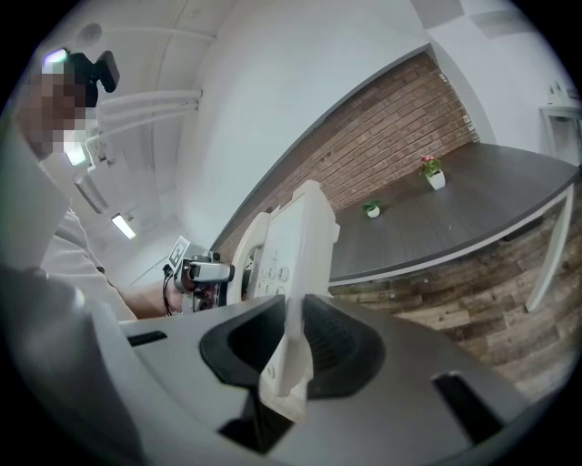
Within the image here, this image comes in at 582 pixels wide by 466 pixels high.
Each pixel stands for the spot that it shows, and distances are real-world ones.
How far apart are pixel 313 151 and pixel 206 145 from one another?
1394mm

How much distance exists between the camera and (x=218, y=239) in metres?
3.019

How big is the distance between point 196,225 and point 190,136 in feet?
7.023

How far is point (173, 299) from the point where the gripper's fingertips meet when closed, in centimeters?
27.4

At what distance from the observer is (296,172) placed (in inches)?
48.29

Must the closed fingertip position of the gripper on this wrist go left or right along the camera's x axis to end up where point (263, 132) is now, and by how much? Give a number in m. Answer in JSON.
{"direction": "left", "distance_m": 0.257}

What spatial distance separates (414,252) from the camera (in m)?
0.317

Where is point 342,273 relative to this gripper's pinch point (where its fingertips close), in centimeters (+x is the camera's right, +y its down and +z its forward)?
(18.3, 10.8, 36.7)

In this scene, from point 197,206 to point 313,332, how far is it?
3.065 meters

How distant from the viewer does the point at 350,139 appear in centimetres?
86.5

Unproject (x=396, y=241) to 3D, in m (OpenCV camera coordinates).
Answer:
(0.350, 0.042, 0.408)

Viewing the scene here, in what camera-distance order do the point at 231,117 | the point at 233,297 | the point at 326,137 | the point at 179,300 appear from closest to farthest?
the point at 233,297 < the point at 179,300 < the point at 326,137 < the point at 231,117

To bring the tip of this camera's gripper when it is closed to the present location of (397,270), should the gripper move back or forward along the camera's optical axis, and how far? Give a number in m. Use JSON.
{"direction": "forward", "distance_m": 0.228}

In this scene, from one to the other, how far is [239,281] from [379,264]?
1.324 feet

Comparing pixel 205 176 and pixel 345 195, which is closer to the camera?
pixel 345 195

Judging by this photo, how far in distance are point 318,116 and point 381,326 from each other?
3.577ft

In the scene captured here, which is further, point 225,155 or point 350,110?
point 225,155

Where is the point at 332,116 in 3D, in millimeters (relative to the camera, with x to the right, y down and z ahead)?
(283, -834, 830)

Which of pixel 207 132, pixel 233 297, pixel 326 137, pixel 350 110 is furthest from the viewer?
pixel 207 132

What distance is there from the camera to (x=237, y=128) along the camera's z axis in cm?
110.0

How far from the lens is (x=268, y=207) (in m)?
1.635

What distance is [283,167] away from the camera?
1261 mm

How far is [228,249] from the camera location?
9.847 feet

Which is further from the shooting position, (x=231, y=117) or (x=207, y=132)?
(x=207, y=132)

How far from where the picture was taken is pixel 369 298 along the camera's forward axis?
3.449 ft

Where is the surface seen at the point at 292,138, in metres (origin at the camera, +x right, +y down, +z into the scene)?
(-0.014, -0.694, 0.941)

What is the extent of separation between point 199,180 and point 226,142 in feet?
3.457
